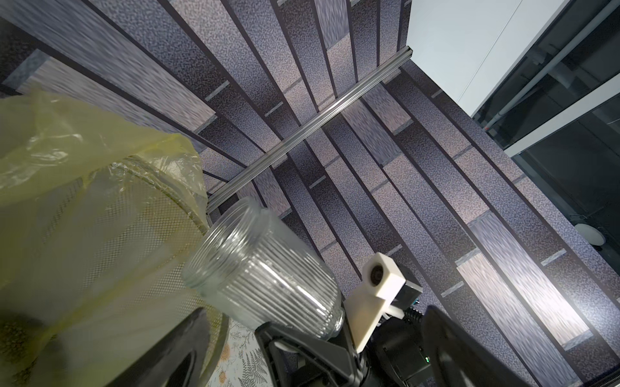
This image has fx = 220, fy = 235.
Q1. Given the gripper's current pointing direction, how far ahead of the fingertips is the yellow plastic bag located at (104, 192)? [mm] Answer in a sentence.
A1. The gripper's remaining advance to be level with the yellow plastic bag located at (104, 192) is 143 millimetres.

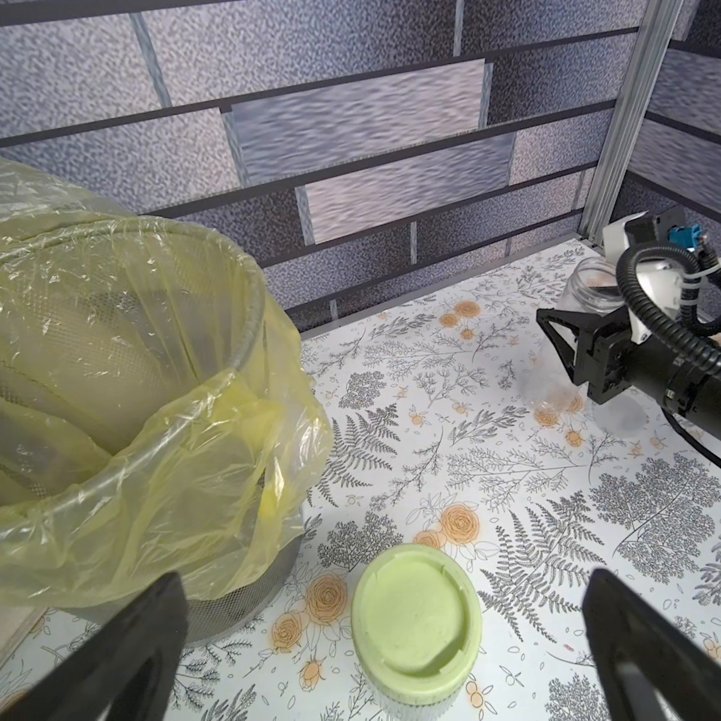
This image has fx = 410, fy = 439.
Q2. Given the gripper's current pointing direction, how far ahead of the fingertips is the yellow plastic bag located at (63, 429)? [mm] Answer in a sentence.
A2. The gripper's remaining advance to be level with the yellow plastic bag located at (63, 429) is 197 millimetres.

